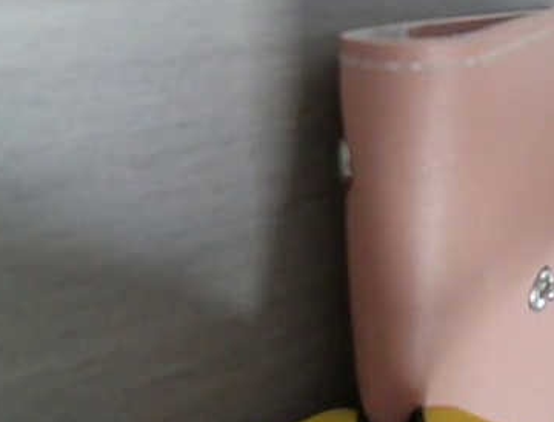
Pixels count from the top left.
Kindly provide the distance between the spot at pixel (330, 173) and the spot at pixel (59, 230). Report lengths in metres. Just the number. 0.040
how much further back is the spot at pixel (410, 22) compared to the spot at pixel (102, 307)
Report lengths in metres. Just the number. 0.020
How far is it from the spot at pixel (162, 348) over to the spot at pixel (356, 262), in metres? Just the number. 0.027
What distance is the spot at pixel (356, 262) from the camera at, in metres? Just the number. 0.083
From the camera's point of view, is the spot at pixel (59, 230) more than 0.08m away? No.
